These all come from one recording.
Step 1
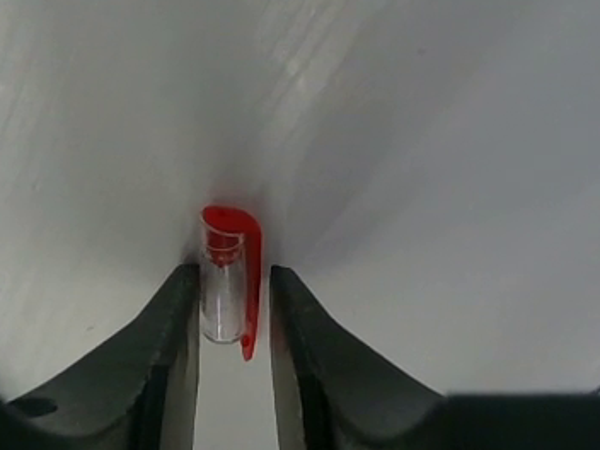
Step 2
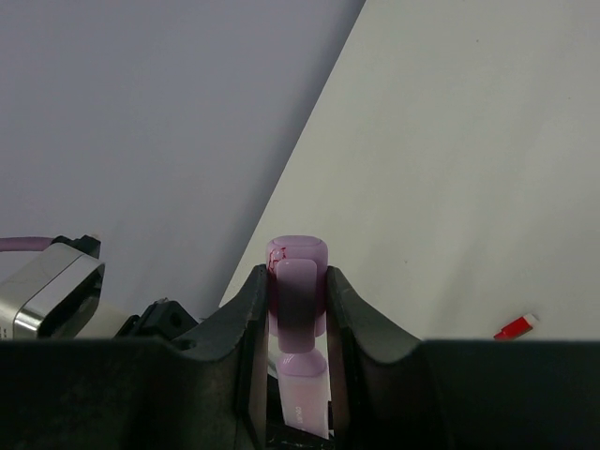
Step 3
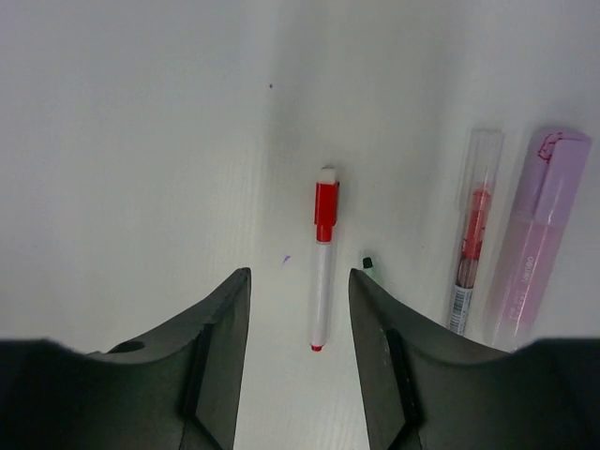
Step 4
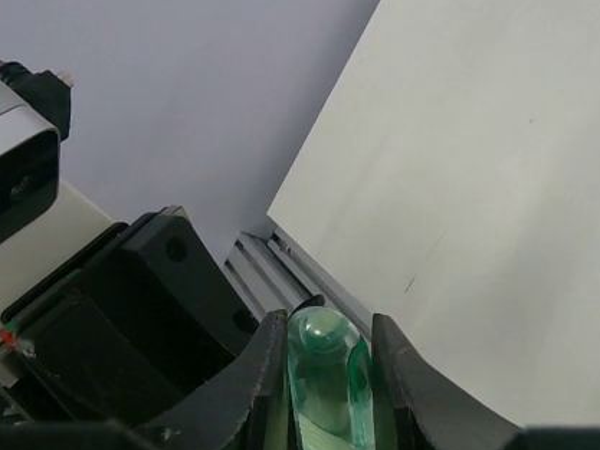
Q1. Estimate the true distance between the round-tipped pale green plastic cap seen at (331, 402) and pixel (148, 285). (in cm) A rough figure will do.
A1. It comes to 7 centimetres.

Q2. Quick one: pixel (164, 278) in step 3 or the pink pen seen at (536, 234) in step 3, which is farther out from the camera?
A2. Looks like pixel (164, 278) in step 3.

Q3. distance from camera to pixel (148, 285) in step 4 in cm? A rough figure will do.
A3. Maybe 18 centimetres.

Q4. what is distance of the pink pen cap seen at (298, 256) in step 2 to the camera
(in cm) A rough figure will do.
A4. Somewhere near 13 centimetres.

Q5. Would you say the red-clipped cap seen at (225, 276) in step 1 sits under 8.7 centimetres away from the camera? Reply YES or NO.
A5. NO

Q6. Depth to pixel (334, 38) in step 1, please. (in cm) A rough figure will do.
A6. 11 centimetres, roughly.

